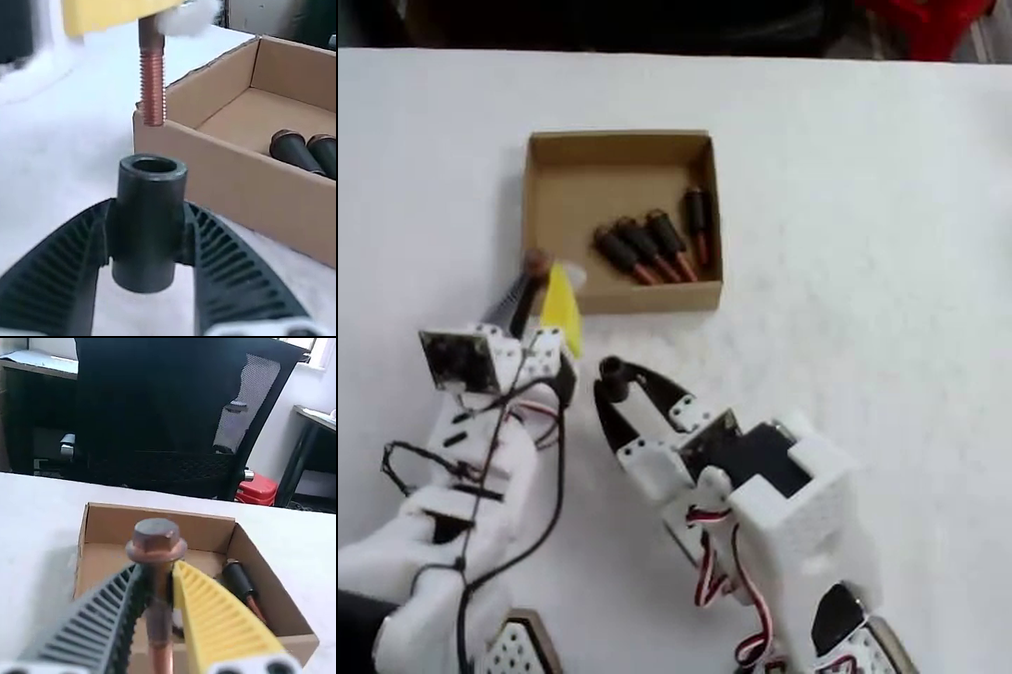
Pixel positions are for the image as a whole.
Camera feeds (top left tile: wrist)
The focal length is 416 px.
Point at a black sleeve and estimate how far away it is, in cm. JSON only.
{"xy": [151, 182], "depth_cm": 11.3}
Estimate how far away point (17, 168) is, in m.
0.234
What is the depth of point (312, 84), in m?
0.298
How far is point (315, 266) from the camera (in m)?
0.179
